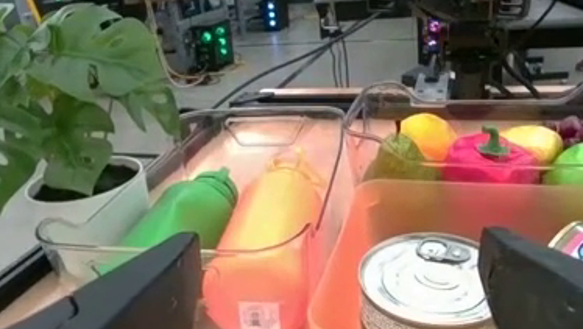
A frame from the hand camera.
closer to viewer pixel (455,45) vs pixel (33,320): pixel (33,320)
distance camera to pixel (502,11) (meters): 0.528
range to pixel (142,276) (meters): 0.081
